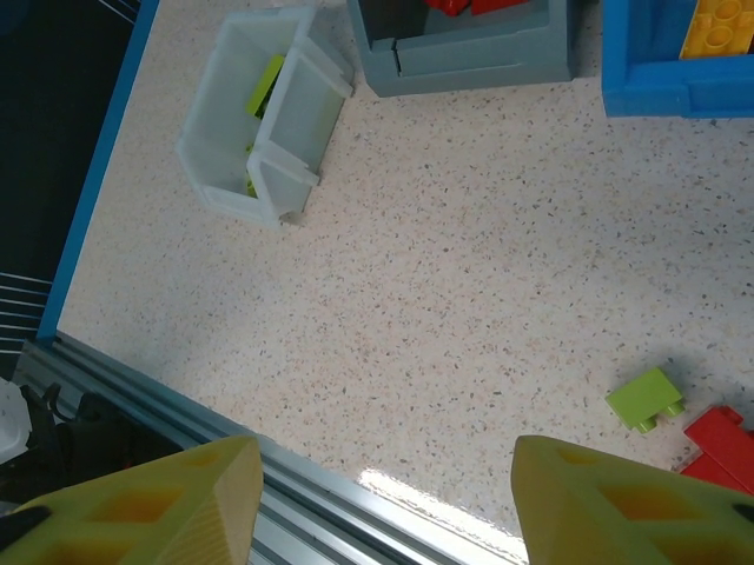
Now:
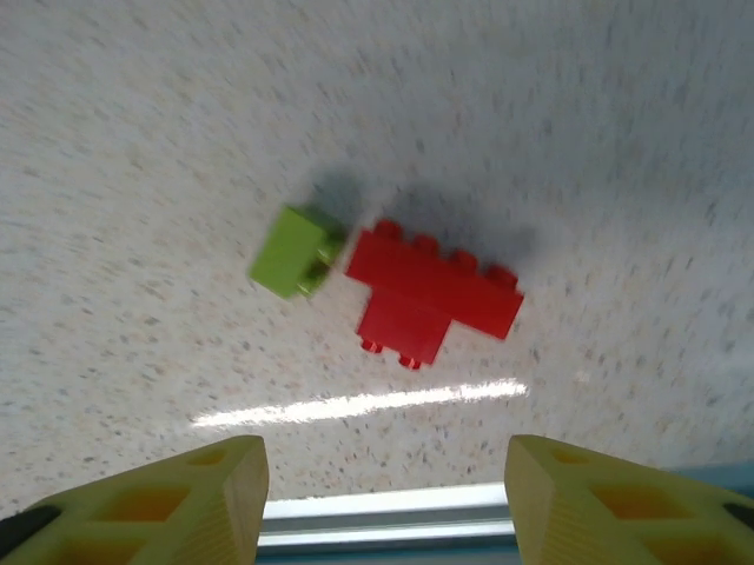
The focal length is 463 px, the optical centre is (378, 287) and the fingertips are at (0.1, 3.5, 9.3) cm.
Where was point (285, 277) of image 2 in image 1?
[635, 413]
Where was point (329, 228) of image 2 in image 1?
[681, 396]
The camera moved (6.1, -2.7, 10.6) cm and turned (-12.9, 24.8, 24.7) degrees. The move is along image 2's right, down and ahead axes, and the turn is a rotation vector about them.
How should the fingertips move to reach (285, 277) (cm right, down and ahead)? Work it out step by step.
In image 1: (635, 413)
Lens distortion: small
Corrected for the turn = (635, 413) rotated by (12.9, -24.8, -24.7) degrees = (418, 236)
Shift in x = 418 - 285 = 133 px
Pixels from centre = 418 - 378 = 40 px
Depth = (focal length × move right - pixels from centre × move ahead) / shift = (463 × 6.1 - 40 × 10.6) / 133 = (2824.3 - 424) / 133 = 2400.3 / 133 = 18.0 cm
Right of the camera = (x - centre x) × depth / focal length = (285 - 378) × 18.0 / 463 = -3.6 cm
Down from the camera = (y - centre y) × depth / focal length = (277 - 287) × 18.0 / 463 = -0.4 cm
From the fingertips = (right, down, depth) - fingertips = (-3.6, -0.4, 18.0) - (0.1, 3.5, 9.3) = (-3.7, -3.9, 8.7) cm
Between the fingers? no
